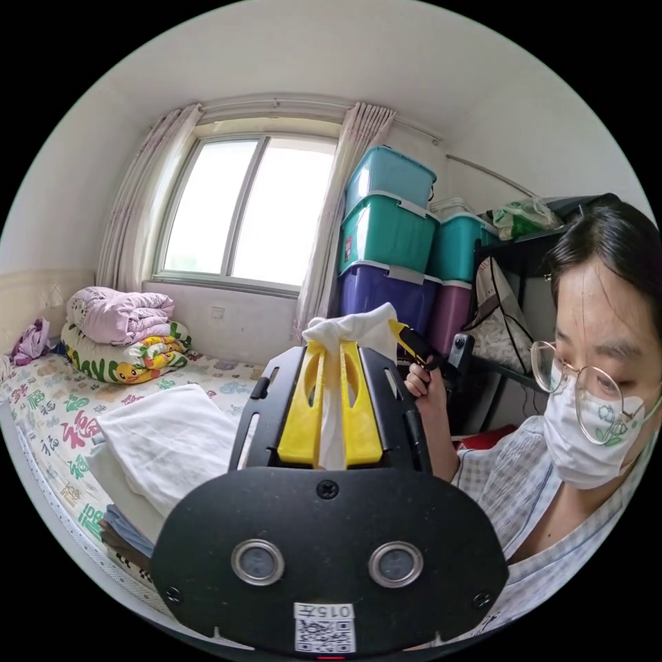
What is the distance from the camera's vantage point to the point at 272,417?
0.072 metres

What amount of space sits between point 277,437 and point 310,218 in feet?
5.882

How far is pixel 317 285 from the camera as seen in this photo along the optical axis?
3.968ft

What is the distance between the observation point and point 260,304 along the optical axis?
1.434 m

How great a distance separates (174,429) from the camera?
0.990ft

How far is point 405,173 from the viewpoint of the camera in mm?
778

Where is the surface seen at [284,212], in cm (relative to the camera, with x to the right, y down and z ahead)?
(-41.0, -104.1, 150.6)

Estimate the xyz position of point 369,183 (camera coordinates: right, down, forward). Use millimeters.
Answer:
(182, -721, 782)

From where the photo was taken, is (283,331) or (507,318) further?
(283,331)

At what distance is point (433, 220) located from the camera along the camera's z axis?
2.707 ft

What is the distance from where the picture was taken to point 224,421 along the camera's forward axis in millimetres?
414

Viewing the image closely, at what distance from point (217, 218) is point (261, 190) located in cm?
47.8

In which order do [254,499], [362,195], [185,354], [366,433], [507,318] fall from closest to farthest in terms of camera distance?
[254,499]
[366,433]
[507,318]
[362,195]
[185,354]

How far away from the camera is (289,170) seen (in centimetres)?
142.7

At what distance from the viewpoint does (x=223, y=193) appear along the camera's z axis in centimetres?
140.7

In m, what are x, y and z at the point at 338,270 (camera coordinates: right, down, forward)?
(0.047, -0.376, 1.179)

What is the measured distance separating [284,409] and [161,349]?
142.5 centimetres

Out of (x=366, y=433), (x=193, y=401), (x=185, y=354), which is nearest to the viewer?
(x=366, y=433)

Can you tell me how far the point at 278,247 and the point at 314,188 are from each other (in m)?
0.636

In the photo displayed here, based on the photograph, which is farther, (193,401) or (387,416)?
(193,401)

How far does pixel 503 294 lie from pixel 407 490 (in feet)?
3.222

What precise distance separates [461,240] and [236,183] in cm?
189.8

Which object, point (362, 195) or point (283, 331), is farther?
point (283, 331)
